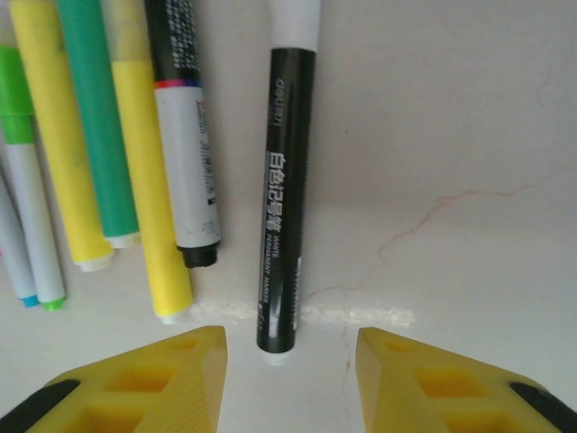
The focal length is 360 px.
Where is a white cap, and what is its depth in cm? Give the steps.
Location: (127, 241)
Edges: (110, 244), (139, 239)
Span in the image = sqrt((139 - 110)^2 + (244 - 239)^2) = 29 px
Real span ≈ 1.1 cm
Depth = focal length * real span / span in the image = 360 * 1.1 / 29 = 13.7 cm
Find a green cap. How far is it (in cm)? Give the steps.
Location: (16, 108)
Edges: (17, 50), (17, 143)
Span in the image = 143 - 50 = 93 px
Real span ≈ 3.4 cm
Depth = focal length * real span / span in the image = 360 * 3.4 / 93 = 13.2 cm
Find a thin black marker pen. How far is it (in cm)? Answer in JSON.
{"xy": [297, 17], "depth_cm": 10.9}
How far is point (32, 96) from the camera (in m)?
0.127
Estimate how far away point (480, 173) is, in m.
0.119
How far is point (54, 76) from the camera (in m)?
0.125
